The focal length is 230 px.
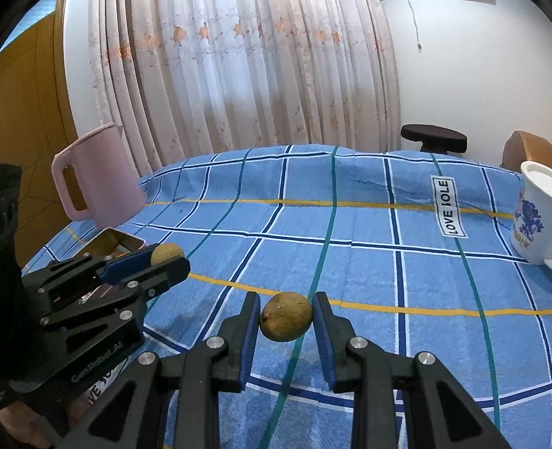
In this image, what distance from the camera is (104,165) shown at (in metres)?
0.361

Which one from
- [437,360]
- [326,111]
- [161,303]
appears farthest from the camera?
[326,111]

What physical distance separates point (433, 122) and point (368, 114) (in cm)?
77.3

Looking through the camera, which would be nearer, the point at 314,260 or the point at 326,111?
the point at 314,260

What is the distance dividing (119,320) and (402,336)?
0.573ft

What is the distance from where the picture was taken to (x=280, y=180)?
1.126 ft

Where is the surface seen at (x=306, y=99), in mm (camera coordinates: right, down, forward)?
(183, -797, 1290)

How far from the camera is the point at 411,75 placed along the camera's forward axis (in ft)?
5.334

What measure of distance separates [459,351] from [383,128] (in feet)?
7.176

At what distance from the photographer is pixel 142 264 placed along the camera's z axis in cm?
15.0

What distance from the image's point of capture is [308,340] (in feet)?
0.492

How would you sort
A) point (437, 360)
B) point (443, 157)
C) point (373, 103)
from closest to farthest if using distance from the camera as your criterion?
point (437, 360) → point (443, 157) → point (373, 103)

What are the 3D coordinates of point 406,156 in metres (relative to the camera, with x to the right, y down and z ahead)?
(0.183, -0.099, 0.278)

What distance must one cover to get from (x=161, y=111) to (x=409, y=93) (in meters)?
2.207

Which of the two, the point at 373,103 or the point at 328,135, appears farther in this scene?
the point at 373,103

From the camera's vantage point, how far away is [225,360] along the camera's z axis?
70 mm

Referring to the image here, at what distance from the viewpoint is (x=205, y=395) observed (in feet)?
0.163

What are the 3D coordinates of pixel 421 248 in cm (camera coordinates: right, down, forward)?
(15.0, 2.3, 20.3)

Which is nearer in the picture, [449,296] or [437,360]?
[437,360]

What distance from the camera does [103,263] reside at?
13.3cm

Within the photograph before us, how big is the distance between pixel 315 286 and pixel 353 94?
1846mm

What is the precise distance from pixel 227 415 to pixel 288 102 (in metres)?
1.422

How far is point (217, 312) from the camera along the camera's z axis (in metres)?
0.186
